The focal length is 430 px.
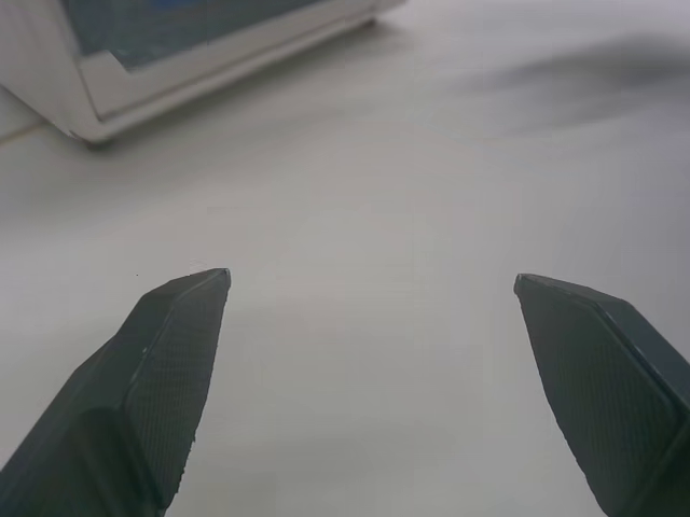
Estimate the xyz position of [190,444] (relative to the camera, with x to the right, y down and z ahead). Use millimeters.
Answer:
(-28, 33, 75)

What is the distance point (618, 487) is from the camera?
0.066 metres

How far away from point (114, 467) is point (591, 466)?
0.077 m

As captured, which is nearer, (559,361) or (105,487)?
(105,487)

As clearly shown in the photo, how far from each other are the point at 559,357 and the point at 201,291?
2.83 inches

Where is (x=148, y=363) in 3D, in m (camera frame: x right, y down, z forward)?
(-0.029, 0.015, 0.063)

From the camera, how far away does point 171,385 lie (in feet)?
0.228

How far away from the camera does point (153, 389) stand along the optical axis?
2.52 inches

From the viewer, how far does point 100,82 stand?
0.226 m

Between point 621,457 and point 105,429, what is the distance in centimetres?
7.7

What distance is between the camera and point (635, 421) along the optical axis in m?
0.063

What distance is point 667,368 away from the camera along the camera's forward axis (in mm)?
61

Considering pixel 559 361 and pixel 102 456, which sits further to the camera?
pixel 559 361

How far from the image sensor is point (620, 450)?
2.59 inches

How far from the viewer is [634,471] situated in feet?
0.206

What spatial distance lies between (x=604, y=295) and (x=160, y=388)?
7.9cm

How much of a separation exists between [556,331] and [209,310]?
71 millimetres

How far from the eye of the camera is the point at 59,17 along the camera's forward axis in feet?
0.651

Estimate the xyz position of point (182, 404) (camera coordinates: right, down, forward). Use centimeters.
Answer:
(-2.8, 2.5, 7.3)
